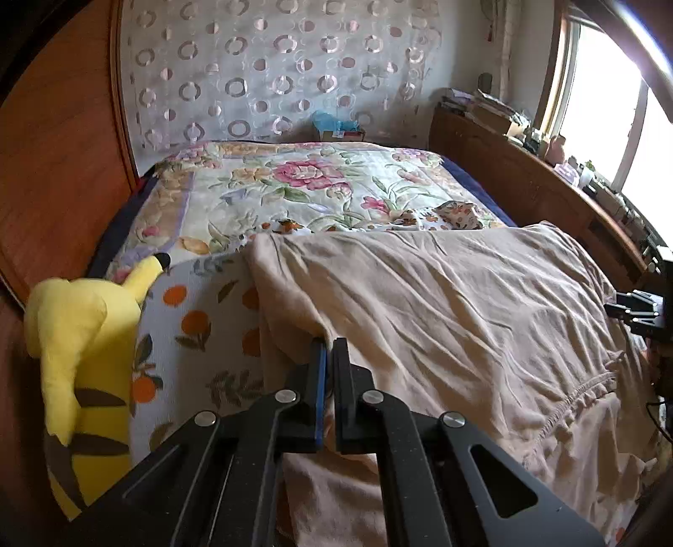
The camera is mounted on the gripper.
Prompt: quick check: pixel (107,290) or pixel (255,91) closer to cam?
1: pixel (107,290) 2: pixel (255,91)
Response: 1

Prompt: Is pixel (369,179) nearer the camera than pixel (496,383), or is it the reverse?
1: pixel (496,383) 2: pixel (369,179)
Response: 1

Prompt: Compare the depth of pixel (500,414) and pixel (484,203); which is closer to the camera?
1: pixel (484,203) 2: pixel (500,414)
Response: 2

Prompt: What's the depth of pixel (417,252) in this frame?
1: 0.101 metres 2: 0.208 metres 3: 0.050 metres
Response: 2

